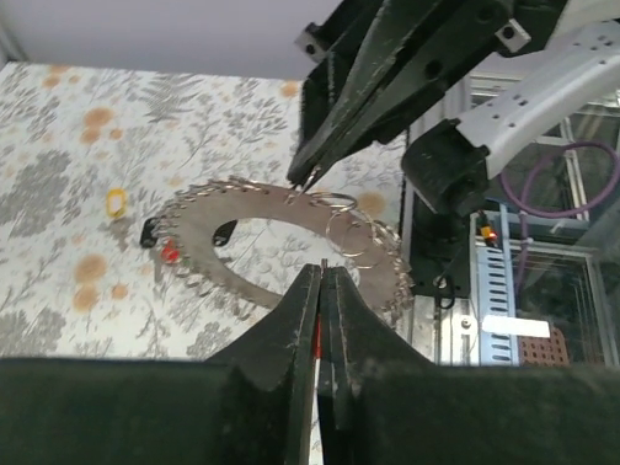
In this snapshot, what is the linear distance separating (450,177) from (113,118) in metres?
0.539

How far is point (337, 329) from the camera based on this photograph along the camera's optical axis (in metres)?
0.093

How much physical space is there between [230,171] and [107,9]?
378 millimetres

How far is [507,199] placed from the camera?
24.00 inches

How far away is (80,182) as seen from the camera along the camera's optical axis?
2.217ft

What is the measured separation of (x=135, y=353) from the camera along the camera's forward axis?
0.532 meters

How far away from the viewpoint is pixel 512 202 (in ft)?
1.980

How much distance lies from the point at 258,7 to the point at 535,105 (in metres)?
0.470

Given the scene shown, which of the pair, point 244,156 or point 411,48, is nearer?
point 411,48

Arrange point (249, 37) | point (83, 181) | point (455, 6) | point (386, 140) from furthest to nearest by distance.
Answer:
point (249, 37)
point (83, 181)
point (386, 140)
point (455, 6)

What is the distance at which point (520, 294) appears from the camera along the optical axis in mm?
537

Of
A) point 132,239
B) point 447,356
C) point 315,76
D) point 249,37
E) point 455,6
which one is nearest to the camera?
point 455,6

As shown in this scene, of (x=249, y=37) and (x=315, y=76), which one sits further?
(x=249, y=37)

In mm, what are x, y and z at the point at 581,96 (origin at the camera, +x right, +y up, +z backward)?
(272, 136, -461)

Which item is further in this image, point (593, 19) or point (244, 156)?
point (244, 156)

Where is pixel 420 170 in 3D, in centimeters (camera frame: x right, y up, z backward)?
(11.5, 6.5, -49.2)

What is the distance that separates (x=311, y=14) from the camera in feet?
2.399

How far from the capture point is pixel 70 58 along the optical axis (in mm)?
879

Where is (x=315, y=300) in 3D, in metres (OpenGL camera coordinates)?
(0.001, -0.016, -0.112)

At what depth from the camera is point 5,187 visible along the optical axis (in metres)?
0.681

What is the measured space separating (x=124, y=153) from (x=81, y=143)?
7.5 cm

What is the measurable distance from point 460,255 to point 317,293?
480mm

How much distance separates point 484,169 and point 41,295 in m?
0.522
